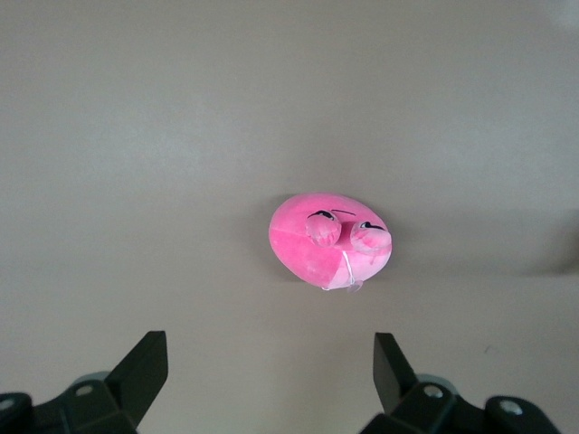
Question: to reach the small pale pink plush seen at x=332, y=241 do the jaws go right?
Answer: Yes

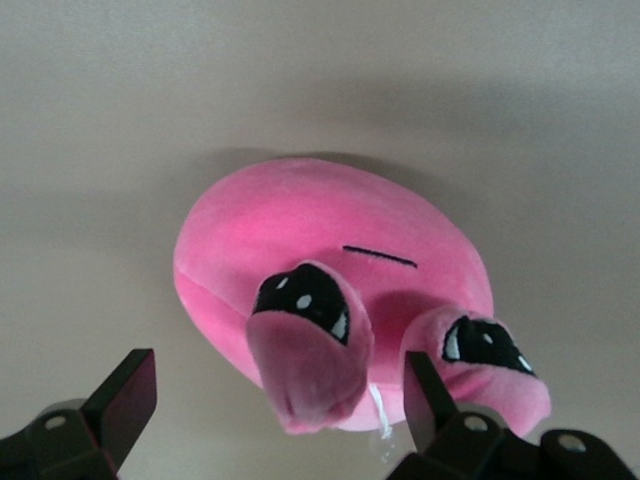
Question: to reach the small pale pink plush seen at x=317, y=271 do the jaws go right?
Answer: Yes

